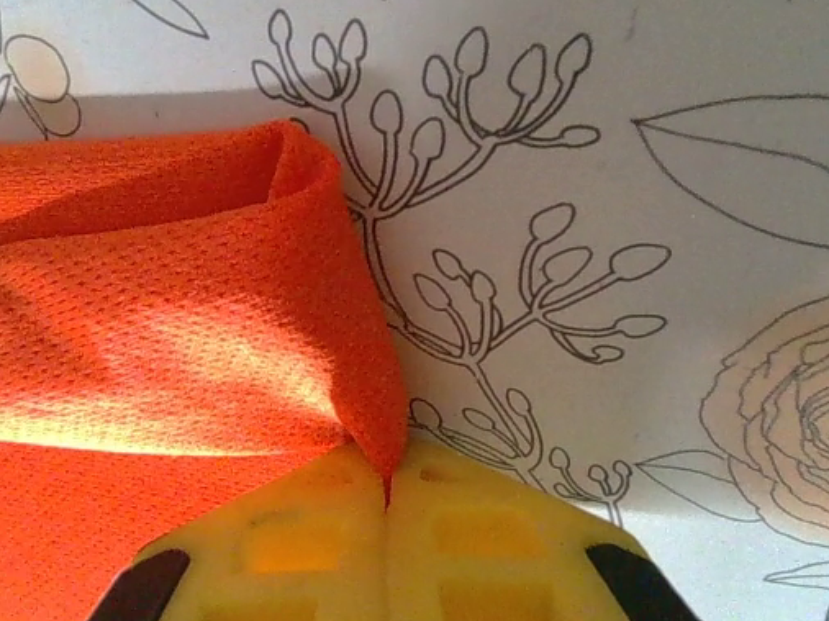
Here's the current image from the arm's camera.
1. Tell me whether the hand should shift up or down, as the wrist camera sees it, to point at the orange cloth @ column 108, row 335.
up
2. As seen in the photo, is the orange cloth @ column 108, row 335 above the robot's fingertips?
yes
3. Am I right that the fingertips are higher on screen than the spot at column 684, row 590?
yes
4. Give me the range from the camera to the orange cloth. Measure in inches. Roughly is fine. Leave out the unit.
3
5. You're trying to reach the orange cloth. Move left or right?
left
